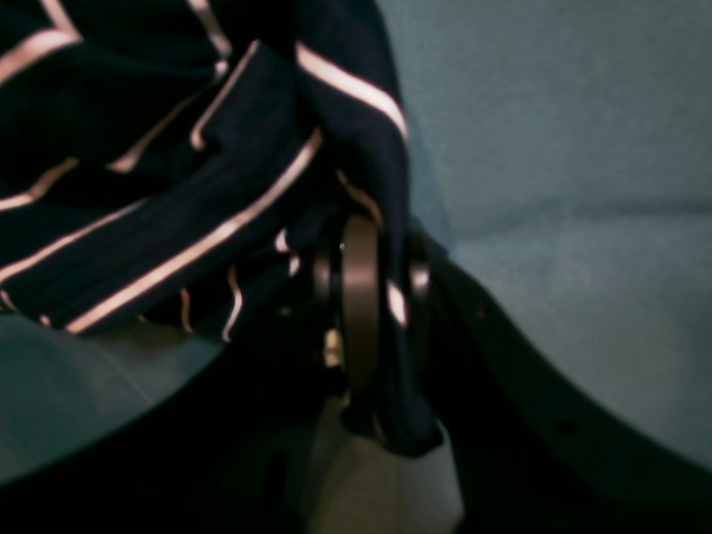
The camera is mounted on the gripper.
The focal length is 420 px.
Need depth of the spot at (364,507) from the camera. Use metres. Format: JSON Answer: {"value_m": 0.166}
Could you tell me how far apart the spot at (411,21) and the spot at (502,163) really are in metres? Format: JSON Answer: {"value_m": 0.055}
The spot at (647,376) is how far from the camera in metres? Format: JSON Answer: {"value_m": 0.123}
